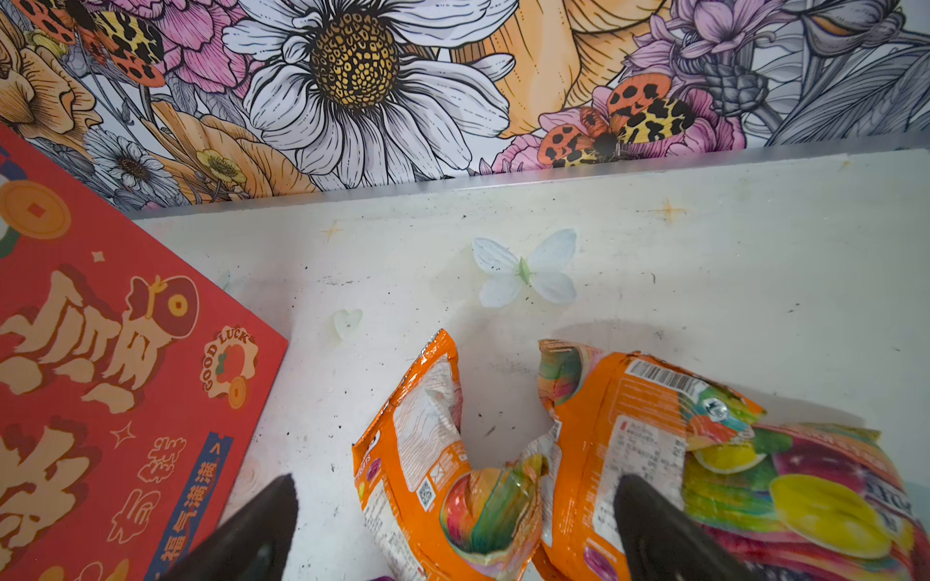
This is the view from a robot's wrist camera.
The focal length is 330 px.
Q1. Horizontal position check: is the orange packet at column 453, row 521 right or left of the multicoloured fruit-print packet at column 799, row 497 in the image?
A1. left

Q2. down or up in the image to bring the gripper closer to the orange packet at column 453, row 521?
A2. down

